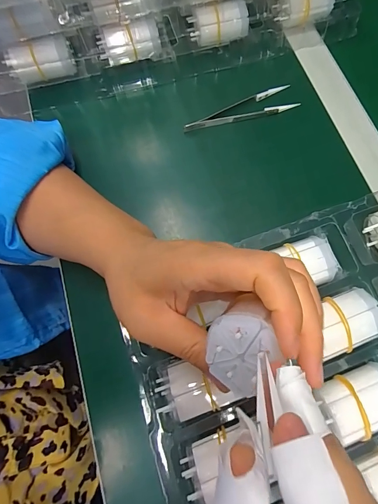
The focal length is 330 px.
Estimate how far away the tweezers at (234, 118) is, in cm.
33.9
